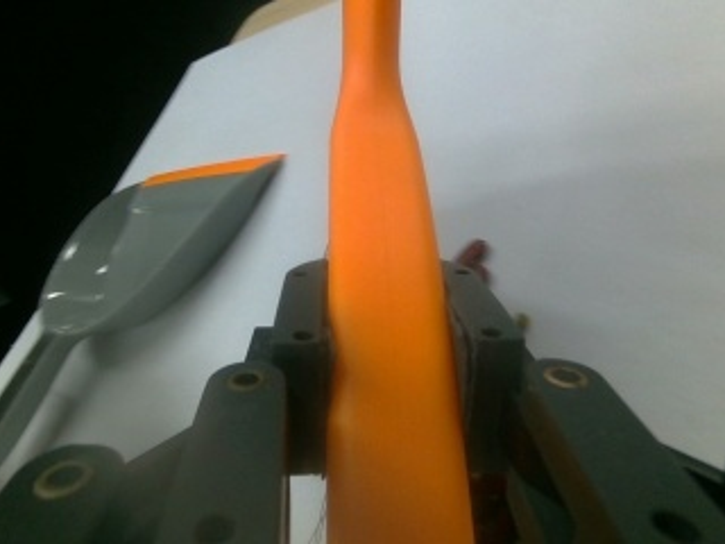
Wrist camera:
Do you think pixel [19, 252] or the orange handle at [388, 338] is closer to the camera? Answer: the orange handle at [388, 338]
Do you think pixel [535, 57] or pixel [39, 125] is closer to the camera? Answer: pixel [535, 57]
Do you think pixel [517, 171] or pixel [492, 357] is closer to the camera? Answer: pixel [492, 357]
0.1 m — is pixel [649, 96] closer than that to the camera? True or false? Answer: false
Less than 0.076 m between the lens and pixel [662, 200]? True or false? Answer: false
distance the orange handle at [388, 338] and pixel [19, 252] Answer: roughly 0.845 m
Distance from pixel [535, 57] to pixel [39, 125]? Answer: roughly 0.780 m
